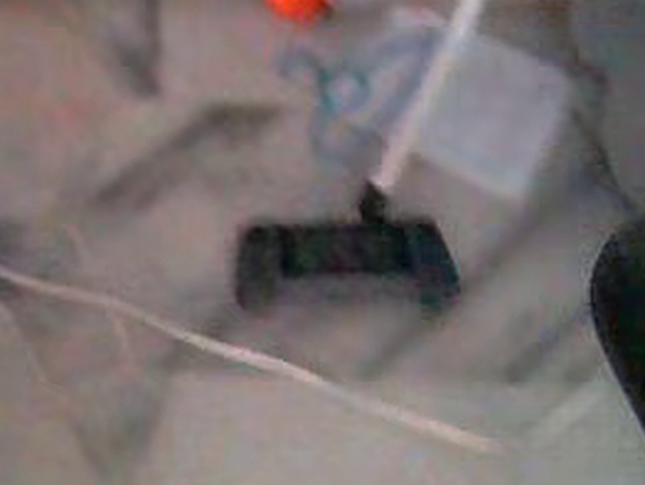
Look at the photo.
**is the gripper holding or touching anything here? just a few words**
nothing that can be seen

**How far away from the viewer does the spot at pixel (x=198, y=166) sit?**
The camera is 1020 mm from the spot at pixel (x=198, y=166).

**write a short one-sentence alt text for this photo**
a blurry view of a dark bracket-shaped object and pale cord-like strands on a greyish surface.

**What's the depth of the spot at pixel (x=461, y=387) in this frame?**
Close to 925 mm.

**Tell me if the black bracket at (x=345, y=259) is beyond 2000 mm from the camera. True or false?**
false

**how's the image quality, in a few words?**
blurry, low-res and a bit dim

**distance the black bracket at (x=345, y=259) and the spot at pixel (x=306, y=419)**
Estimated: 152 mm.

